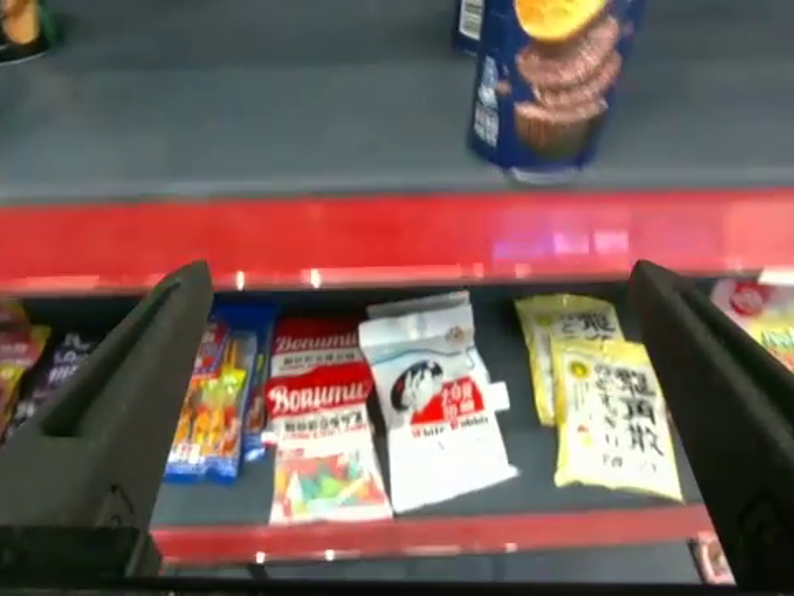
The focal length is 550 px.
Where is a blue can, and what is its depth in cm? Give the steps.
Position in the image: (551, 75)
Edge pixels: (476, 76), (613, 90)
Size in pixels = sqrt((613 - 476)**2 + (90 - 76)**2) = 138 px
Actual size ~ 5.9 cm
Distance from the camera = focal length * actual size / size in pixels = 550 * 5.9 / 138 = 23.5 cm
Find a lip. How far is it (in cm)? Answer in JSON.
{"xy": [392, 232], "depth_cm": 26.1}
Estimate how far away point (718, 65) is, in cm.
35.2
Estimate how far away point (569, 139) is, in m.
0.24
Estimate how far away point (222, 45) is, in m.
0.39
